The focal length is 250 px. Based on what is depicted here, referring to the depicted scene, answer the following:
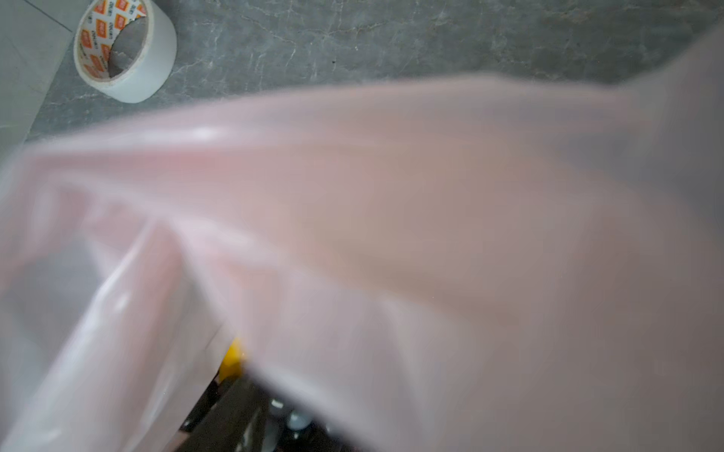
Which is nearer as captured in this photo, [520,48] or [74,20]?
[520,48]

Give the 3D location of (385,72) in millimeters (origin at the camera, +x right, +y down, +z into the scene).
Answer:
(31, -111, 195)

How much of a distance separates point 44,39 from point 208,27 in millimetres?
264

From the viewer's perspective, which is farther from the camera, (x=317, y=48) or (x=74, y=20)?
(x=74, y=20)

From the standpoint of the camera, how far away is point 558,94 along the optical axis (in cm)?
17.0

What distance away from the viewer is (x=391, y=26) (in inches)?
7.75

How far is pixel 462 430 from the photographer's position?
0.06 meters

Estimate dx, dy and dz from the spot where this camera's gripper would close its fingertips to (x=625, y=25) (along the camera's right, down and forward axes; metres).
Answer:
(0.182, -0.172, 0.070)

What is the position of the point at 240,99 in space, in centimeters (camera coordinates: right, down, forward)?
(-9.2, -10.3, 22.0)

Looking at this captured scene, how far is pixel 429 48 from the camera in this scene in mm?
189

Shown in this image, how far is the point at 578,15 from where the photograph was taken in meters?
0.17

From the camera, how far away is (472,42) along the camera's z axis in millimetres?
183

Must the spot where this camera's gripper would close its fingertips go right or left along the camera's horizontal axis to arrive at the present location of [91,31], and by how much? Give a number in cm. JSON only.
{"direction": "left", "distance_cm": 24.1}

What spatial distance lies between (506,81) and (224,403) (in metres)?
0.23

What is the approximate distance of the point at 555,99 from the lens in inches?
6.73

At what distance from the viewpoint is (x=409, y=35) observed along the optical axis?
0.633 feet

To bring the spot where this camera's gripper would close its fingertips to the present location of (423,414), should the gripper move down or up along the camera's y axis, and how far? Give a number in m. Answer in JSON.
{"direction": "down", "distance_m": 0.062}

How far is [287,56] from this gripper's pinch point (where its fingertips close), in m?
0.23

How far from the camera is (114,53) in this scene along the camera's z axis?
0.842 ft

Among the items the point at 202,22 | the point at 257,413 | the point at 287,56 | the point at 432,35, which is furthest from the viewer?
the point at 202,22

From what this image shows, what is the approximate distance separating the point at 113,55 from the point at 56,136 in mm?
100

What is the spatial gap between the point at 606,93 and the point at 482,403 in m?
0.20

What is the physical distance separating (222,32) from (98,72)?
5.15 inches

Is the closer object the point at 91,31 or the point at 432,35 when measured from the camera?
the point at 432,35

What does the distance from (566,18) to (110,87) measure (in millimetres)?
363

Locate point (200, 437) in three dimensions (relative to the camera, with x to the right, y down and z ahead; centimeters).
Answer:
(-3.5, 4.8, 6.1)

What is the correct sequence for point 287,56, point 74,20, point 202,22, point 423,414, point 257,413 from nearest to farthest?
point 257,413
point 423,414
point 287,56
point 202,22
point 74,20
